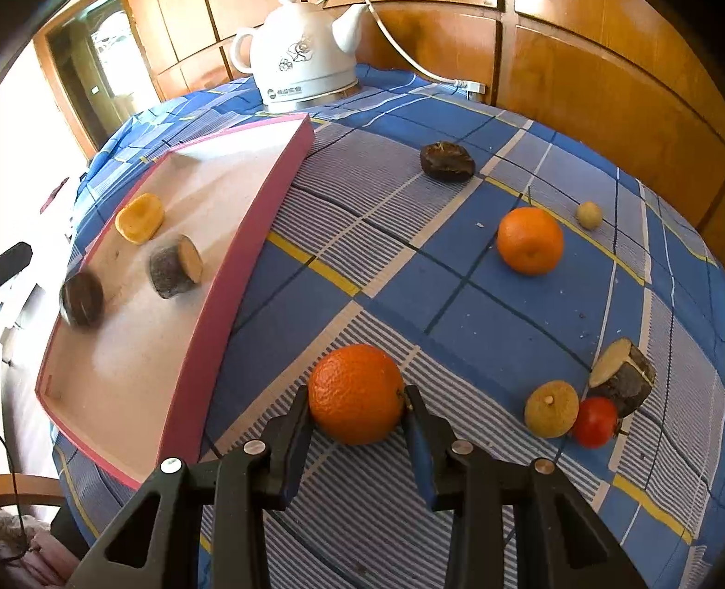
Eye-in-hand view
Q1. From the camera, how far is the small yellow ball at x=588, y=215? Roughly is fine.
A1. ~7 in

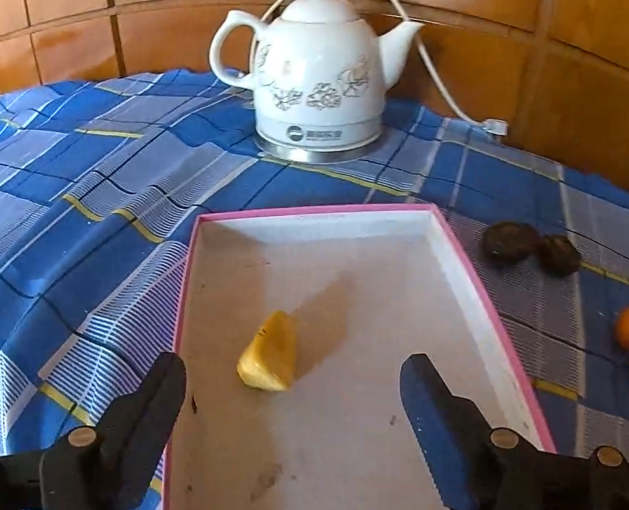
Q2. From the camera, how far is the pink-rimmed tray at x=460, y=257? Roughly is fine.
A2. ~10 in

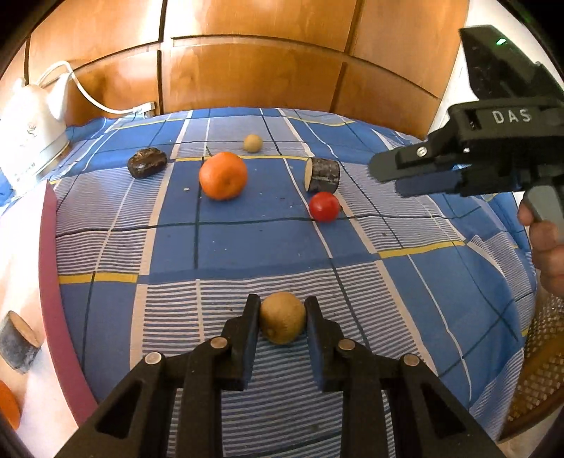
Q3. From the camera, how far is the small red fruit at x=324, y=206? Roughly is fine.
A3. ~7 in

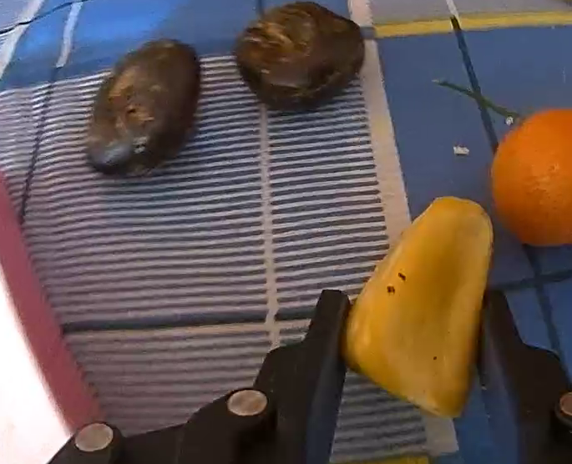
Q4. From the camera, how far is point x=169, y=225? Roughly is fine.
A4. ~6 in

